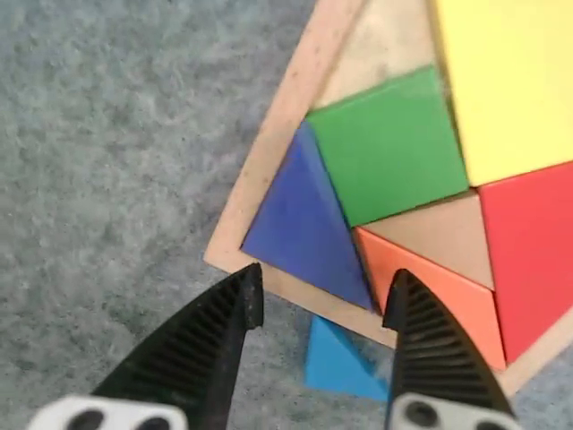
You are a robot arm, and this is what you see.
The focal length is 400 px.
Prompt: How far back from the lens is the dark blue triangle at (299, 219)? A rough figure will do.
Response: 0.13 m

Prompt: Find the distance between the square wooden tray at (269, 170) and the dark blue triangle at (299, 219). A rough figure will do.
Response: 0.02 m

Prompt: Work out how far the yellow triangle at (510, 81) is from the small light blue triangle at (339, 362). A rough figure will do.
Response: 0.11 m

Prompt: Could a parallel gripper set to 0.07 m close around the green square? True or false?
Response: True

